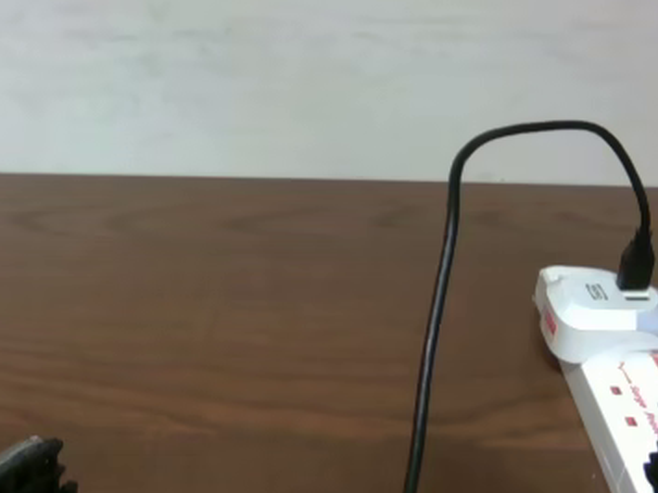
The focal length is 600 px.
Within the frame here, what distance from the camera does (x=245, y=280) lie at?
17.93 inches

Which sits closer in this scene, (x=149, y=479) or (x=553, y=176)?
(x=149, y=479)

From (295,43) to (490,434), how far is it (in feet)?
1.30

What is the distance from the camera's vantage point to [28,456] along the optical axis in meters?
0.09

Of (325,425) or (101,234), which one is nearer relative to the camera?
(325,425)

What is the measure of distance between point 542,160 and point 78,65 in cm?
46.3

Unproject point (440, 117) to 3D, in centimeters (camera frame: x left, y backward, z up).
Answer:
(-10.9, -58.7, 12.5)

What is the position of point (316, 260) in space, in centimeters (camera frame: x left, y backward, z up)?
(1.0, -48.1, -1.2)

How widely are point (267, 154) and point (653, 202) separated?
37.9 centimetres

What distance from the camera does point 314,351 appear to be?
382 millimetres

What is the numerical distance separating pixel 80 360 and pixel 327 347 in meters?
0.15

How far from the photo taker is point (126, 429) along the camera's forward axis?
326 millimetres

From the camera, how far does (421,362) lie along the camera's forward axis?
1.177 feet

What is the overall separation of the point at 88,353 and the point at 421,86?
1.238 feet

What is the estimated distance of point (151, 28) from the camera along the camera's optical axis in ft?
1.86

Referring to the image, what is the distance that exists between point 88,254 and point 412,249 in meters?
0.26

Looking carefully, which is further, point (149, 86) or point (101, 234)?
point (149, 86)

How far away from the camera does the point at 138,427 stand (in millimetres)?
328

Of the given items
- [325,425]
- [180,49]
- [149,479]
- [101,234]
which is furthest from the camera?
[180,49]

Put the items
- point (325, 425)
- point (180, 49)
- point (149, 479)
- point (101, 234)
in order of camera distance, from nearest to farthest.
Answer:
point (149, 479)
point (325, 425)
point (101, 234)
point (180, 49)

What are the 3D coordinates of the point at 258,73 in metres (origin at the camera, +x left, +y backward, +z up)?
(0.066, -0.580, 0.164)

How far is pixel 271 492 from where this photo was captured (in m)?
0.29

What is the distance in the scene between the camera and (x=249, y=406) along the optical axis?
0.34m
